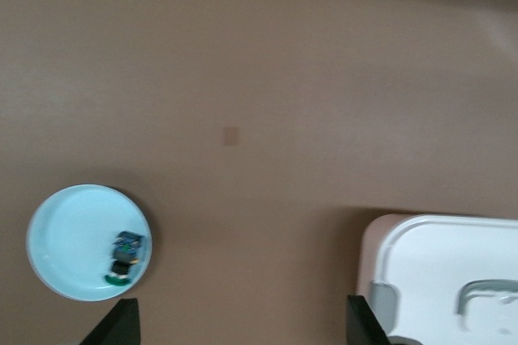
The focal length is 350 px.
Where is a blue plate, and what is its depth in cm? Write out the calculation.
Position in the image: (66, 239)
Opposite edges: (26, 242), (152, 242)
Span in pixels = 152 - 26 = 126 px
True span ≈ 19.1 cm
Depth = focal length * true span / span in pixels = 350 * 19.1 / 126 = 53.1 cm
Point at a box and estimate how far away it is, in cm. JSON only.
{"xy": [445, 275], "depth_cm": 42.5}
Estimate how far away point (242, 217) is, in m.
0.563
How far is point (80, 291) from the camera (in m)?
0.550
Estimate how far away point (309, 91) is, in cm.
55.1
